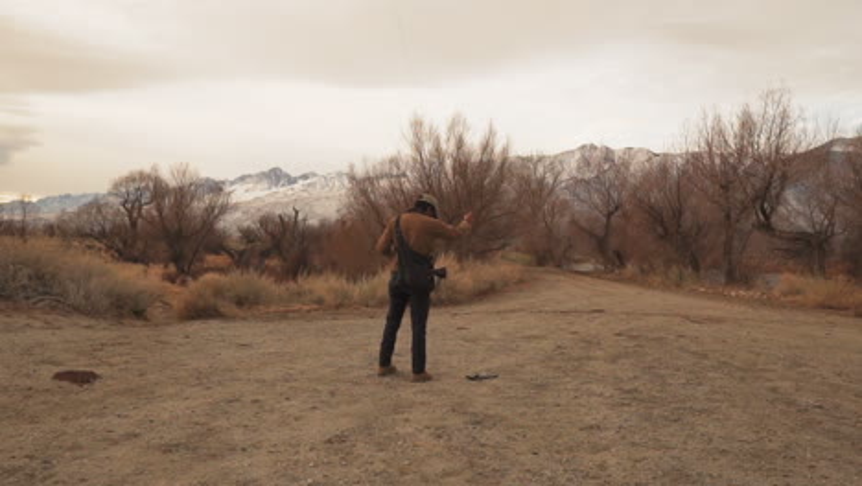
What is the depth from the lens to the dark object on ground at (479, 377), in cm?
604.9
